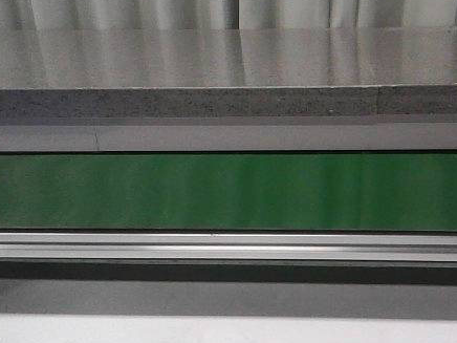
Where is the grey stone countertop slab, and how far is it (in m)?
(172, 71), 1.290 m
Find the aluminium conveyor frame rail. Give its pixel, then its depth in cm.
(374, 248), 36.0 cm
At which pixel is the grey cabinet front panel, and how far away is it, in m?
(401, 133), 0.679 m
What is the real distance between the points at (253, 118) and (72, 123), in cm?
24.5
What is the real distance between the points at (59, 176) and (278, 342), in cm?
25.0
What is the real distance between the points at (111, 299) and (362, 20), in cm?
100.0
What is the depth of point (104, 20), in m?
1.253
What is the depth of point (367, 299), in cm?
39.5
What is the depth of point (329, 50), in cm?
126.3
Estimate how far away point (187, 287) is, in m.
0.414
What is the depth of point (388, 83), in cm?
64.0
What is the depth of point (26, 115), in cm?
68.4
